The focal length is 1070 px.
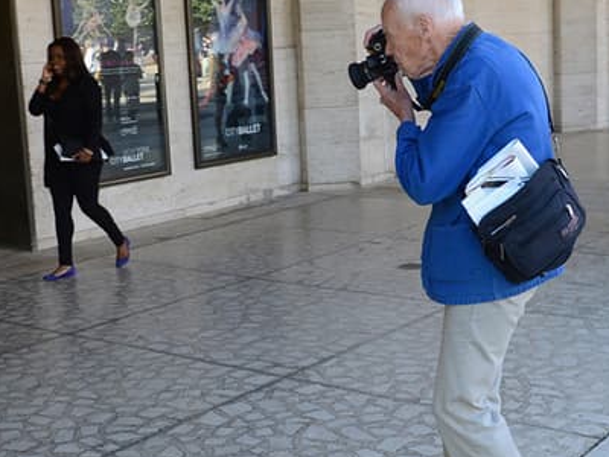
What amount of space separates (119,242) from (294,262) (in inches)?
53.0

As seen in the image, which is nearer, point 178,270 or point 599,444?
point 599,444

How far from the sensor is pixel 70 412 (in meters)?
4.95

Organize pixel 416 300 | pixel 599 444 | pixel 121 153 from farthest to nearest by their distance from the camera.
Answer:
pixel 121 153
pixel 416 300
pixel 599 444

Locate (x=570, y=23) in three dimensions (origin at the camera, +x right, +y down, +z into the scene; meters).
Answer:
(4.12, -3.19, 16.95)

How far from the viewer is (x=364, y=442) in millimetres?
4447

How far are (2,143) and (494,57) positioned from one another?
6.74 metres

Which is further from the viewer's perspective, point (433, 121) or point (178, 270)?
point (178, 270)

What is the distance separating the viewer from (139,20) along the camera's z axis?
965 centimetres

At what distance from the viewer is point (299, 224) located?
9758mm

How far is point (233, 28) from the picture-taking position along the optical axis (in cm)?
1076

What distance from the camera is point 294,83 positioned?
38.2ft

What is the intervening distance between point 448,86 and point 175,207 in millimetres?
7451

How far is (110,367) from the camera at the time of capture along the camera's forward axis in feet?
18.4

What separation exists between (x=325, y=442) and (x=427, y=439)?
0.42m

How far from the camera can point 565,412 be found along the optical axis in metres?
4.70

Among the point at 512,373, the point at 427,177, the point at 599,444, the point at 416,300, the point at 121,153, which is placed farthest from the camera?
the point at 121,153

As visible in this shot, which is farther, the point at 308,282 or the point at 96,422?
the point at 308,282

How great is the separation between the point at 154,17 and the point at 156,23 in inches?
2.3

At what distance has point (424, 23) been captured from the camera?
3050mm

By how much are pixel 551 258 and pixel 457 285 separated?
268 millimetres

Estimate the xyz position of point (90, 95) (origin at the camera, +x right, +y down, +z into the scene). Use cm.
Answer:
(-153, -95, 759)

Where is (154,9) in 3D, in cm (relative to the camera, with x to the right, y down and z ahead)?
(-138, -201, 977)
